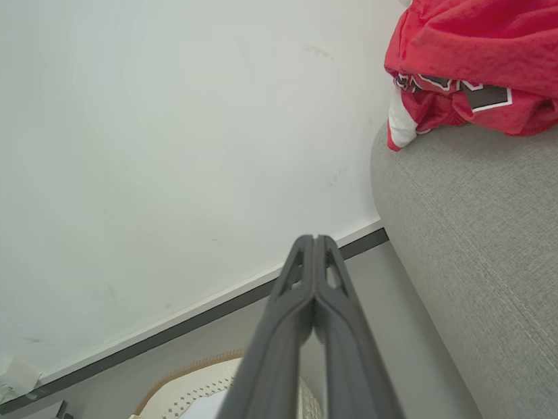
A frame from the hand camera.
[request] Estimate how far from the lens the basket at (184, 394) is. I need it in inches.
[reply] About 22.2in.
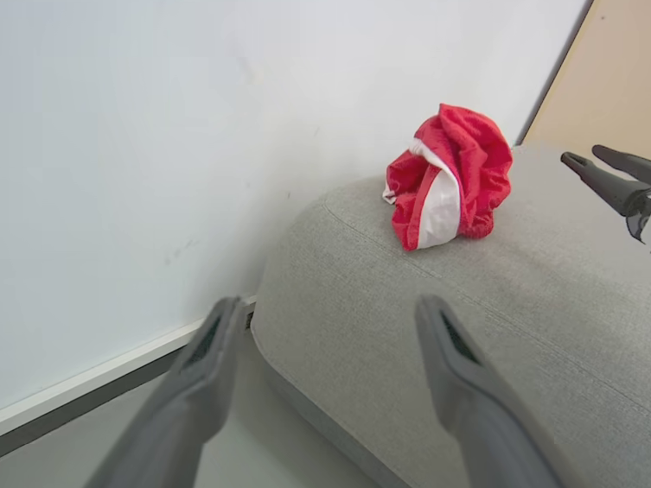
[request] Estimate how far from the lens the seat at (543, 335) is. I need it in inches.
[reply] About 14.7in.
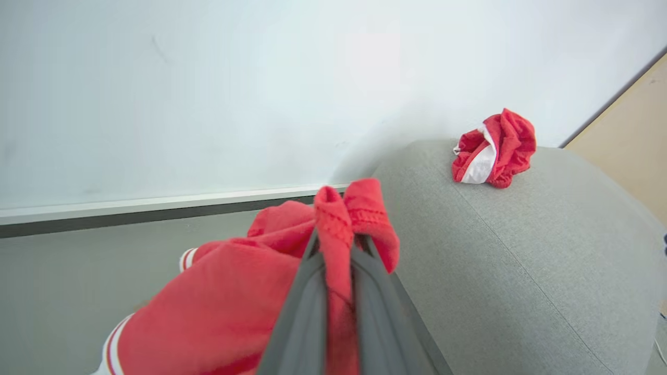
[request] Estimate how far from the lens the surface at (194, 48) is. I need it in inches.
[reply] About 13.9in.
